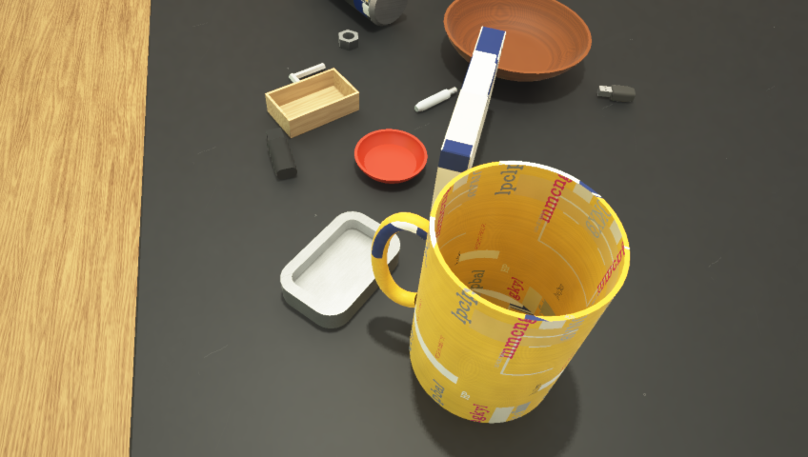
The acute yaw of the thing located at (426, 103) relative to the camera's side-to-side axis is 39°.
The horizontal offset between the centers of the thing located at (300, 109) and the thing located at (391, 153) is 9.5 centimeters.
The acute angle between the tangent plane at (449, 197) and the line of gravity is 1°.
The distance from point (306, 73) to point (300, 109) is 4.9 centimeters.
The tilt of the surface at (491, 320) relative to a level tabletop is 90°.
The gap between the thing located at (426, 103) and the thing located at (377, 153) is 4.1 centimeters.
